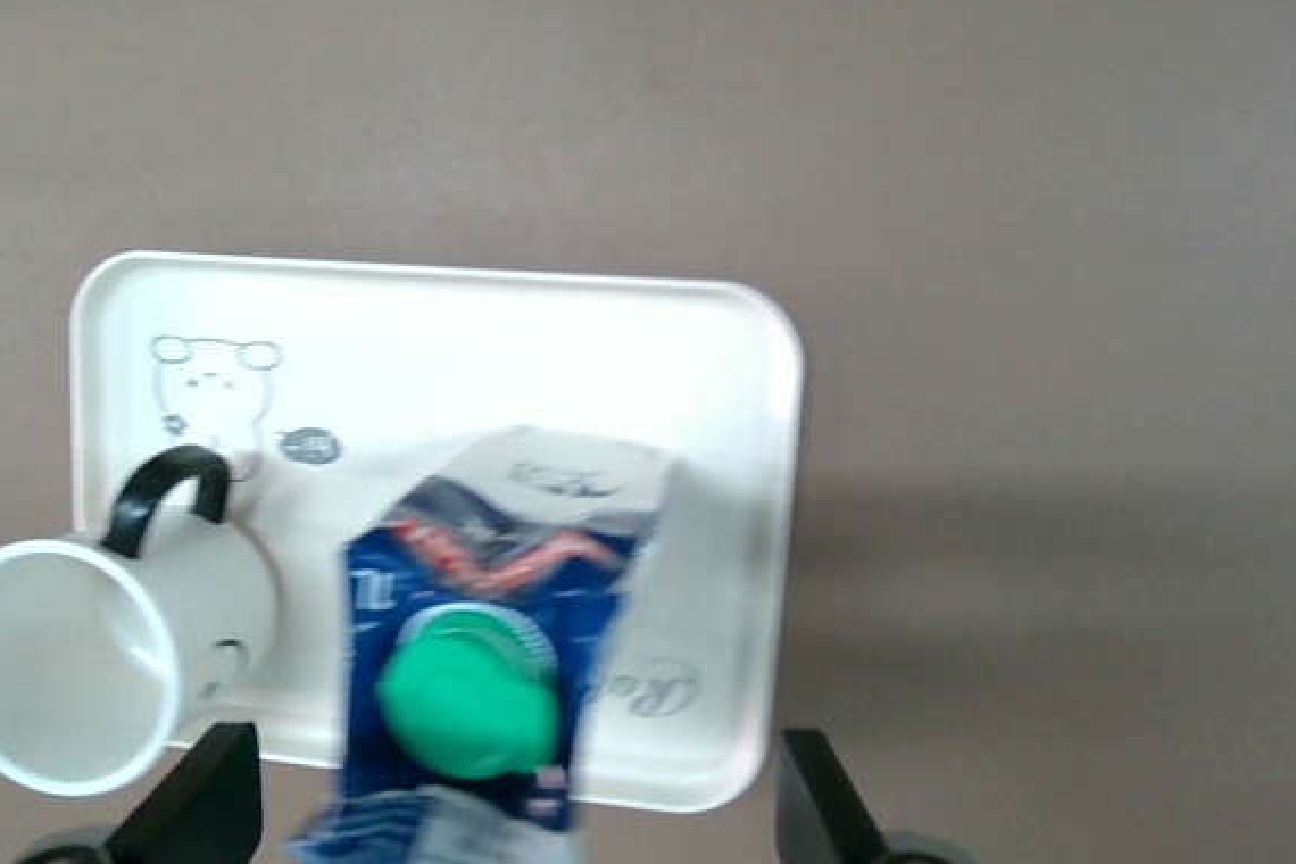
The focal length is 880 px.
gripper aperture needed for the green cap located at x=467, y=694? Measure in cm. around 3.6 cm
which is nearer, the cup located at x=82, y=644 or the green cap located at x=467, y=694 the green cap
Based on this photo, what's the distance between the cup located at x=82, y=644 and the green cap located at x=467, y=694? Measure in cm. around 28.0 cm
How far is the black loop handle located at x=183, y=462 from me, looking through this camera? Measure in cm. around 33.8 cm
